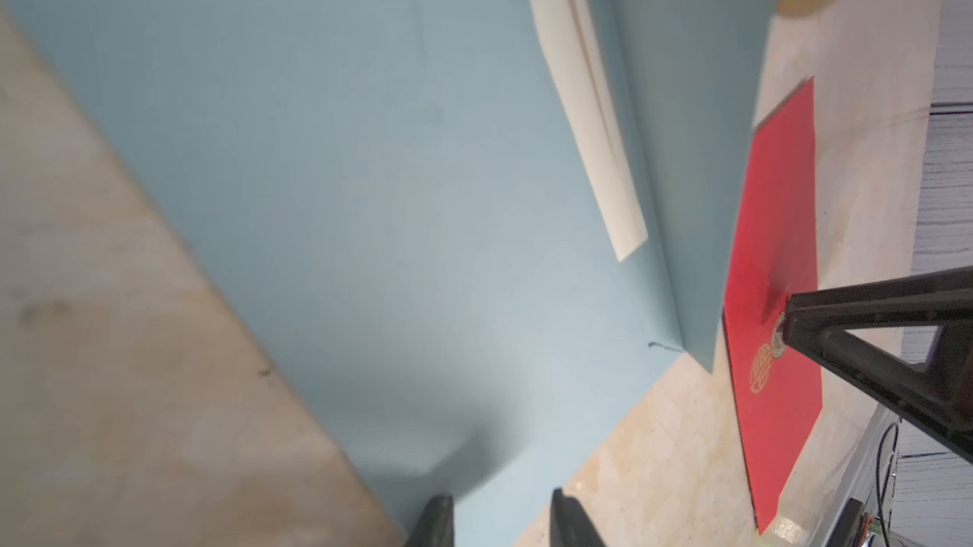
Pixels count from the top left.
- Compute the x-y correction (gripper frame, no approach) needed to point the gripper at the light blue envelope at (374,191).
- left: 0.8 in and up: 2.8 in
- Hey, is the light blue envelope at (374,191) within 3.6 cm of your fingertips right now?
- no
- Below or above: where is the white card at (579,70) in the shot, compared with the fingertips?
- above
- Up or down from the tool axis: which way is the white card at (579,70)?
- up
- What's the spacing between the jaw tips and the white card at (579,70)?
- 4.0 in
